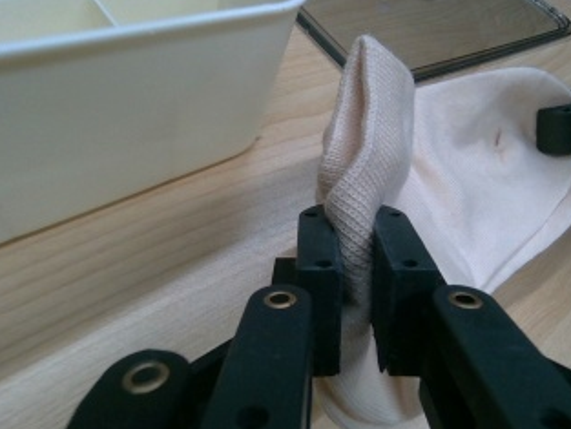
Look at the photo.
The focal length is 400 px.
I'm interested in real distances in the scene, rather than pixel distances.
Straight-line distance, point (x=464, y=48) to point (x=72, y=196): 29.4 centimeters.
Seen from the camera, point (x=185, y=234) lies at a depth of 15.9 centimeters.
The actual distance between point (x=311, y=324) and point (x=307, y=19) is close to 24.8 centimeters.
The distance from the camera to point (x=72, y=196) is 13.8 centimeters.
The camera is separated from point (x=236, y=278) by 15.4 centimeters.
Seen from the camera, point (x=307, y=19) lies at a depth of 26.4 centimeters.
